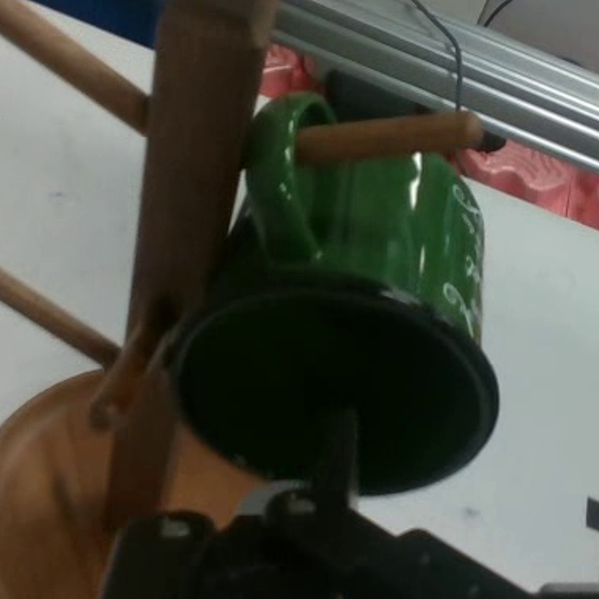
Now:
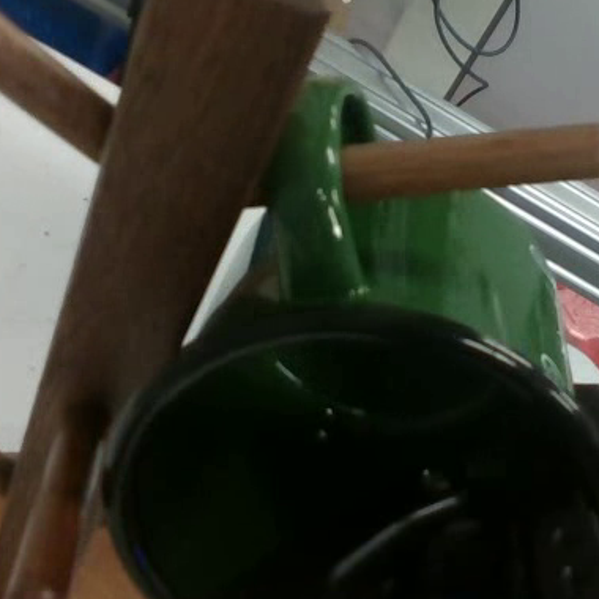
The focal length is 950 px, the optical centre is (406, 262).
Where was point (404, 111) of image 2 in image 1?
[433, 38]
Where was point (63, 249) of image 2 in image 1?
hidden
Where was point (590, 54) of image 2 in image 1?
out of view
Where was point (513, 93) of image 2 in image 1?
[538, 2]
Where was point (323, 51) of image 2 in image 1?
out of view
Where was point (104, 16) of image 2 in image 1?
out of view
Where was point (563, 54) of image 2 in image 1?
out of view
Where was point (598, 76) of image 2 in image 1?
out of view
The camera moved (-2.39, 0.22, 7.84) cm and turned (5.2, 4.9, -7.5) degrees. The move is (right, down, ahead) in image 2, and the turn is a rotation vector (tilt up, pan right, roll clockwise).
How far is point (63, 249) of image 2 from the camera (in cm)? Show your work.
Same point in image 1: hidden, so can't triangulate
Depth ≈ 47.7 cm
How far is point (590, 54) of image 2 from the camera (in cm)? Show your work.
Same point in image 1: out of view, so can't triangulate
Depth ≈ 85.6 cm
